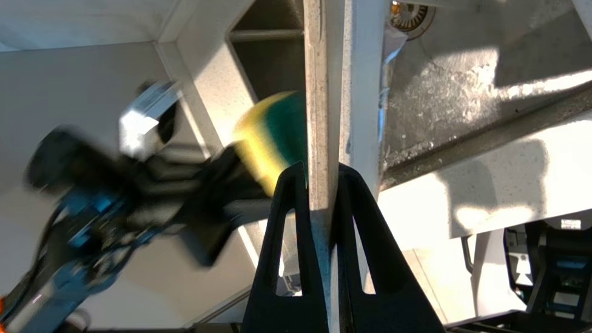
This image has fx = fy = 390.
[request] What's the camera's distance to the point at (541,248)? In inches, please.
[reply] Approximately 43.7in.
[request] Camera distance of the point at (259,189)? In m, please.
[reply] Around 0.346m.
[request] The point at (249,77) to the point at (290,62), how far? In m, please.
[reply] That's roughly 0.138m.
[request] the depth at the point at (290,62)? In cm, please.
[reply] Somewhere near 99.6cm.
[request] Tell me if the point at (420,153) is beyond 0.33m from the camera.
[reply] yes
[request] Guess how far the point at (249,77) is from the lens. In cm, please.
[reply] The camera is 90.9cm from the point at (249,77).
